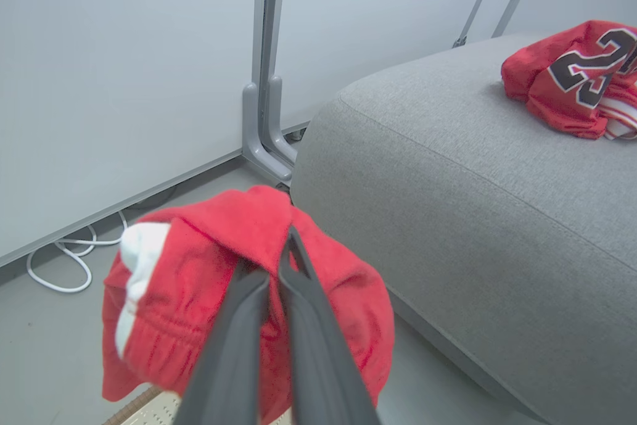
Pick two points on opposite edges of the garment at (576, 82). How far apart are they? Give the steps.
Actual size ≈ 12.4 cm
Endpoints: (572, 28), (580, 136)
Size in pixels = √((580 − 572)² + (136 − 28)²) = 108 px
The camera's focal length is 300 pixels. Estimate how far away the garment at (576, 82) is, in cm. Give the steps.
Depth = focal length × actual size ÷ size in pixels = 300 × 12.4 ÷ 108 = 34.4 cm
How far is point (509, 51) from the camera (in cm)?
61.3
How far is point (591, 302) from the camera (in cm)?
27.5
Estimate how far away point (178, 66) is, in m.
0.527
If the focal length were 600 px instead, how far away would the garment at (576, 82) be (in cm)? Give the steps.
Depth = focal length × actual size ÷ size in pixels = 600 × 12.4 ÷ 108 = 68.9 cm
